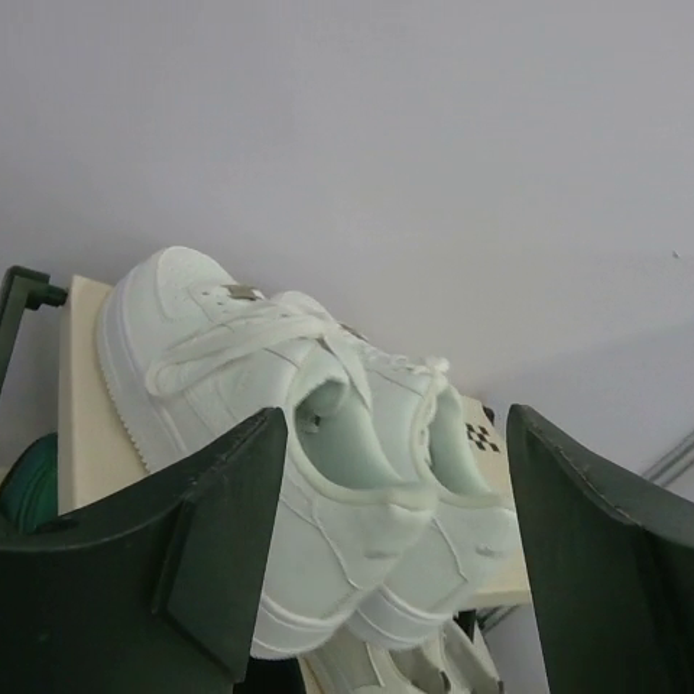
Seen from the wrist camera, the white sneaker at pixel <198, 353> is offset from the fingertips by 10 cm to the left.
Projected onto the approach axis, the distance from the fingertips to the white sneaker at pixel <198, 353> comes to 11 cm.
